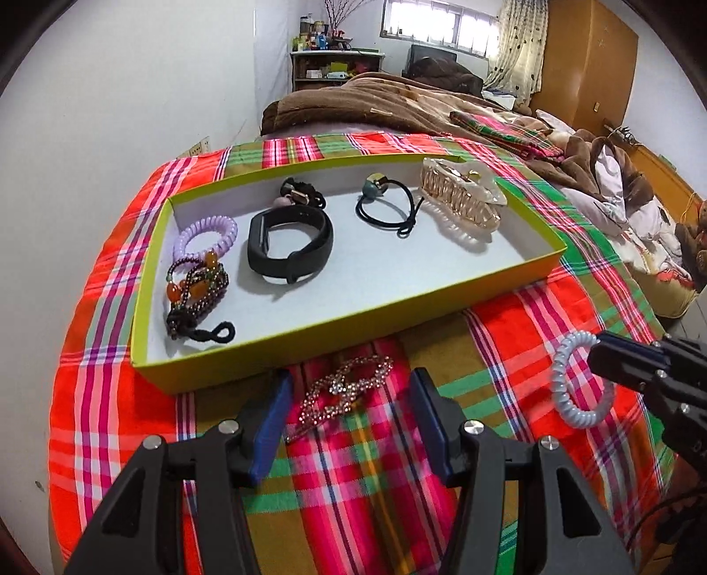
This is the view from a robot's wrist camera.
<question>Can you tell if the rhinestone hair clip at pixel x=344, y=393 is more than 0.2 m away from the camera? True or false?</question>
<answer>false</answer>
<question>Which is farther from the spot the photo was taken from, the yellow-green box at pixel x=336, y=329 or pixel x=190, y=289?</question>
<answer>Pixel x=190, y=289.</answer>
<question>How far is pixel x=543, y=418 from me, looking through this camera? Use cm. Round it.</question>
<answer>The depth is 11 cm.</answer>
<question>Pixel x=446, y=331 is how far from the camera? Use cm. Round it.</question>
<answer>14 cm, roughly.</answer>
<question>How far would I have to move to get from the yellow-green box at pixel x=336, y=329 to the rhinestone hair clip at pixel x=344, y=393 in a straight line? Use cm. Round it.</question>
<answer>Around 3 cm, point to point.</answer>
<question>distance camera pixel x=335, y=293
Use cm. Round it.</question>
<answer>Its depth is about 15 cm.</answer>
